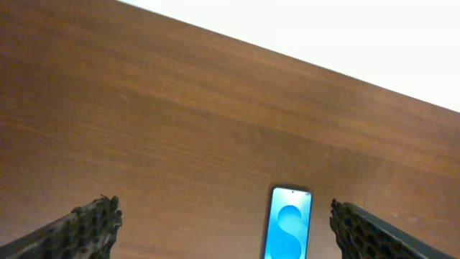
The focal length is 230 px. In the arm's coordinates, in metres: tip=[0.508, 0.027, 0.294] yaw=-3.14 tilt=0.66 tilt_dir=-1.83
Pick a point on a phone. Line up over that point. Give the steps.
Phone: at (288, 221)
Where the gripper would land: (194, 181)
Gap right in the picture: about 0.165 m
Gap up in the picture: about -0.069 m
Picture right, in the arm's axes = (cos(yaw), sin(yaw)) = (cos(-3.14), sin(-3.14)) = (-1.000, -0.002)
Picture up, in the arm's axes = (-sin(yaw), cos(yaw)) = (0.002, -1.000)
Move = gap right * picture right + gap up * picture up = 0.165 * (-1.000, -0.002) + (-0.069) * (0.002, -1.000) = (-0.165, 0.069) m
Goal = tip + move = (0.508, 0.027) + (-0.165, 0.069) = (0.343, 0.096) m
Distance to move = sqrt((-0.165)^2 + 0.069^2) = 0.179 m
Lined up before moving (within 0.02 m)? 0.179 >= 0.02, so no
